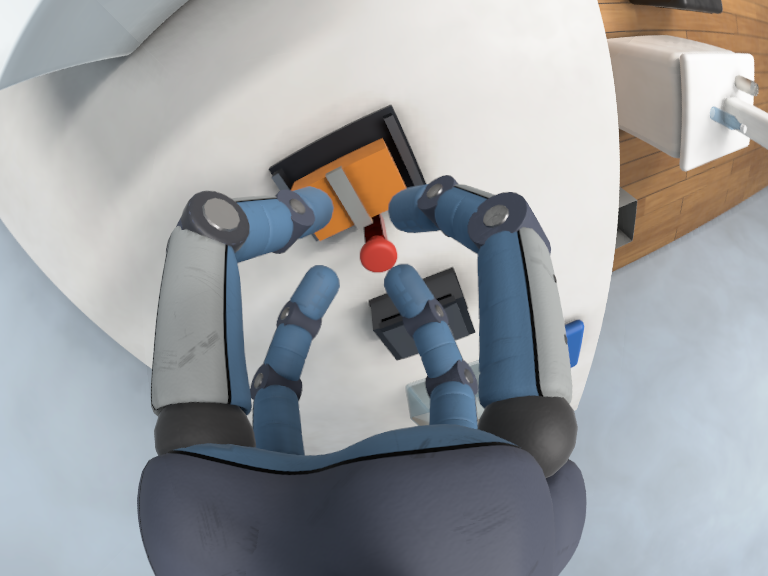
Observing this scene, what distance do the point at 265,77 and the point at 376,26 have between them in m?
0.09

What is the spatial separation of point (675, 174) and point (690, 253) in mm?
614

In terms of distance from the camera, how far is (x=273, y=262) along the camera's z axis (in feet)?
0.97

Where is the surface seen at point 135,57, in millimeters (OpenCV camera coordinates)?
(-200, -186, 139)

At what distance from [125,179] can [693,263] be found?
2.52m

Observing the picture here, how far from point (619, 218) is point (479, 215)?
1.45 meters

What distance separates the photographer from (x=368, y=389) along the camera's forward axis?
47.8cm

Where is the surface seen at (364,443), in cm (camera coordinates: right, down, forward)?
(-0.2, 1.9, 3.5)

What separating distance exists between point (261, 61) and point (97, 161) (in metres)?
0.19

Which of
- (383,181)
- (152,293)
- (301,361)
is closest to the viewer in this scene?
(301,361)

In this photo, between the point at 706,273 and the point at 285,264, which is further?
the point at 706,273

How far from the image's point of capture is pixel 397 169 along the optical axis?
0.727 ft

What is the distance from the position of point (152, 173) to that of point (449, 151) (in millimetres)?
267

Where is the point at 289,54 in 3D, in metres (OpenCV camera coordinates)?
(-0.068, -0.169, 0.171)

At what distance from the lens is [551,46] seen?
171 mm

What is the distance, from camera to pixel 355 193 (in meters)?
0.20

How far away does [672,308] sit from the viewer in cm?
123.3

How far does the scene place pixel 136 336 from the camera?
0.35 m

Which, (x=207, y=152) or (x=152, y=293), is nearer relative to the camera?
(x=207, y=152)

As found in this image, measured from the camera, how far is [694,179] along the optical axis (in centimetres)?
113.5

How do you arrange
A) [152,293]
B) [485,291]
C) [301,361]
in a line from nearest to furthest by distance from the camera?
[485,291], [301,361], [152,293]

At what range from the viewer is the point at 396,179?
205 mm

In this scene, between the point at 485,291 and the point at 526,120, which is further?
the point at 526,120
